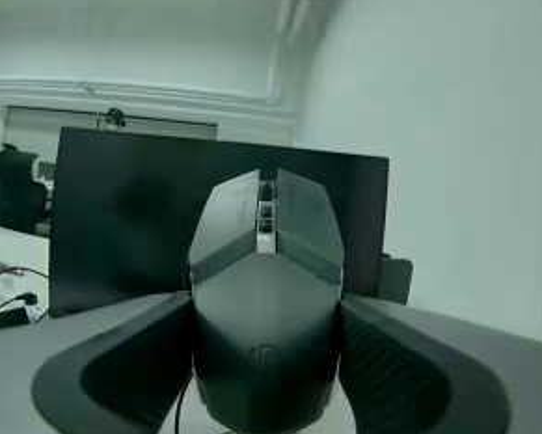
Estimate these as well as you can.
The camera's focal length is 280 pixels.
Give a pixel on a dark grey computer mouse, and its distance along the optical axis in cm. [267, 302], 9 cm
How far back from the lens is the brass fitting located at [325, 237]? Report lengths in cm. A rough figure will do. not in this picture
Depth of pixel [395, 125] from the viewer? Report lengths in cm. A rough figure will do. 120 cm
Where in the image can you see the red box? no red box in view
